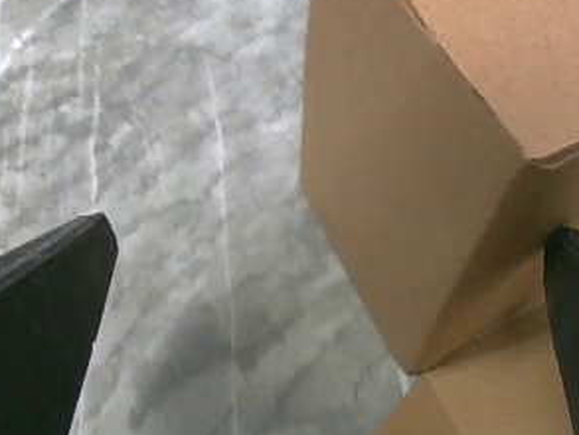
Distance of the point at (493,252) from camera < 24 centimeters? yep
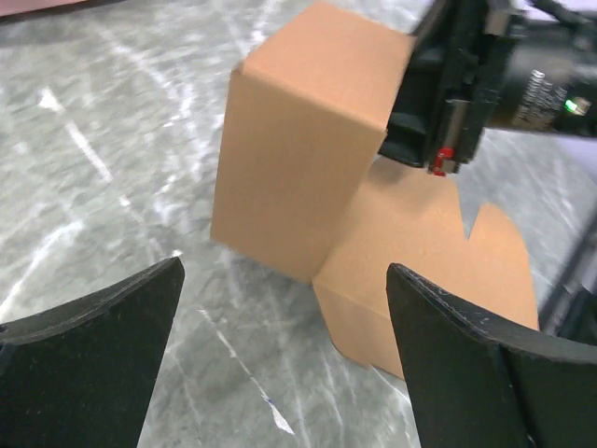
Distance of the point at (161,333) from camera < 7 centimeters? nope
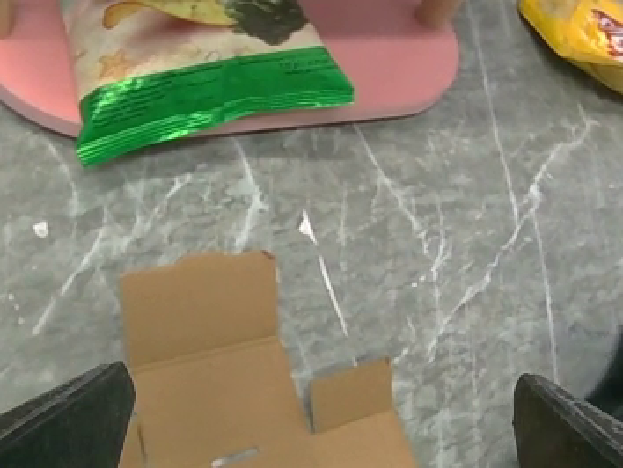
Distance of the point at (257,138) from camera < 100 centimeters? yep
